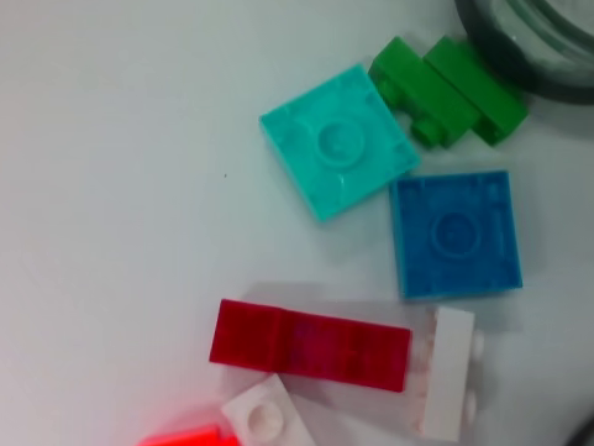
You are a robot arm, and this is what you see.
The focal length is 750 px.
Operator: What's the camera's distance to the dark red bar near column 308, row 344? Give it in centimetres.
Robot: about 18.4 centimetres
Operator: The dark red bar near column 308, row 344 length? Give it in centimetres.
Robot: about 4.8 centimetres
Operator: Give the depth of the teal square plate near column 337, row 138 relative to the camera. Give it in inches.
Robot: about 7.7 inches
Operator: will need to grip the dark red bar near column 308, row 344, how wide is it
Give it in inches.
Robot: about 0.6 inches
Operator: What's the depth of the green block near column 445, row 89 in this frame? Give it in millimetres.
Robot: about 200 millimetres
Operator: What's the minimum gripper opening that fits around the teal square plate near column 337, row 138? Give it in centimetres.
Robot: about 3.2 centimetres
